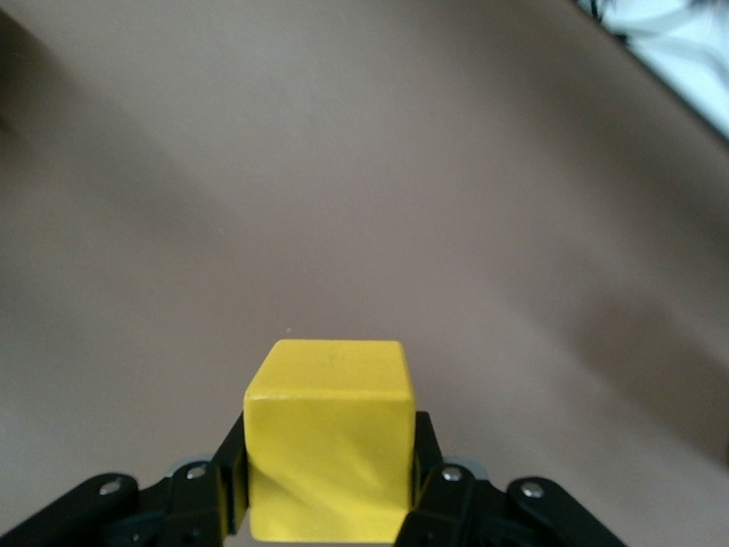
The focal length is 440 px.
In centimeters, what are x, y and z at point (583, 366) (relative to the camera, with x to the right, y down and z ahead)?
(23.4, 9.9, 47.5)

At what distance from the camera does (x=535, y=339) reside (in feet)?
1.551

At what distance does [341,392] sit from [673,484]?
54.2 cm

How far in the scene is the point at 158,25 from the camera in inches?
17.48

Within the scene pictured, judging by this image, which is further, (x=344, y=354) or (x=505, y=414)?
(x=505, y=414)

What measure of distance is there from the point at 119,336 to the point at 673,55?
0.648 m

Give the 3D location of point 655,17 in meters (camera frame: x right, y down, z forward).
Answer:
(0.282, -0.253, 0.428)

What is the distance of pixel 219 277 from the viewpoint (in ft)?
1.556

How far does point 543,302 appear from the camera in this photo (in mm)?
467

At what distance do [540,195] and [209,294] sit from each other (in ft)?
1.201

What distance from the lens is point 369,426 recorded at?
12.7 centimetres

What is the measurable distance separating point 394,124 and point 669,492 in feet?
1.661

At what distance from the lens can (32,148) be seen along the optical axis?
1.518ft

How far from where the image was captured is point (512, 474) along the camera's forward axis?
19.37 inches

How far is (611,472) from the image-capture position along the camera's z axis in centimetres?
48.9

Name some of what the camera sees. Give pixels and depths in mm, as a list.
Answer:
- block (330, 439): 127 mm

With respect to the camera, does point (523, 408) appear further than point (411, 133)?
Yes

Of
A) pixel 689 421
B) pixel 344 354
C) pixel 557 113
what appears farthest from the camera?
pixel 689 421
